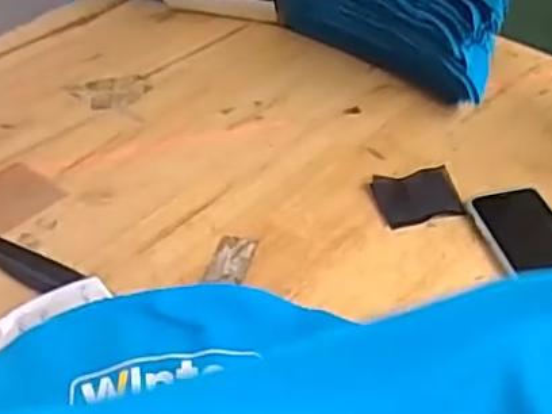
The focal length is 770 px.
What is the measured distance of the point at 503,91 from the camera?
0.865 metres

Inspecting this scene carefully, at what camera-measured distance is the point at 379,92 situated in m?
0.859

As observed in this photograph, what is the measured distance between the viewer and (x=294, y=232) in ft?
2.280

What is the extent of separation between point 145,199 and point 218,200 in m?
0.069

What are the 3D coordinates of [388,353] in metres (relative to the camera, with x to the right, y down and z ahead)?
(0.066, 0.086, 0.452)

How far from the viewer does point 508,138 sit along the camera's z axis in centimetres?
80.6

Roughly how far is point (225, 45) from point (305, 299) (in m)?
0.421

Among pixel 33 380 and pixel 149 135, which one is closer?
pixel 33 380

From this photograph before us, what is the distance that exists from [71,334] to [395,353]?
220mm

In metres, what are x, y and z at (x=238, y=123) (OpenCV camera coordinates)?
(-0.040, -0.089, 0.827)

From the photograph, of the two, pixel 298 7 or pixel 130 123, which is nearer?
pixel 130 123

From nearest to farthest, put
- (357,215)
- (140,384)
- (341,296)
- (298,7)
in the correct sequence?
(140,384) < (341,296) < (357,215) < (298,7)

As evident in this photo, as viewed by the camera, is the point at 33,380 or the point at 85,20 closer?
the point at 33,380

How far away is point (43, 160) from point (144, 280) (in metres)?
0.210

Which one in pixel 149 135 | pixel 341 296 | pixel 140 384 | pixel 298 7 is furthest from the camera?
pixel 298 7

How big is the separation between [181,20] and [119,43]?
90 mm

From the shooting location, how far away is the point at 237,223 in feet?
2.293

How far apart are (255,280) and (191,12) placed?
0.476m

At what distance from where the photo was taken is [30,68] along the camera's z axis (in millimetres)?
896

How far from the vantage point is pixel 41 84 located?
2.857ft

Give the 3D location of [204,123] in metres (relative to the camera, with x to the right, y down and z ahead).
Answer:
(-0.075, -0.088, 0.820)

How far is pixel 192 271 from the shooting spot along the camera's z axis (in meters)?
0.658

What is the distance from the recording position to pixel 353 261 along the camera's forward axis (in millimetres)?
664
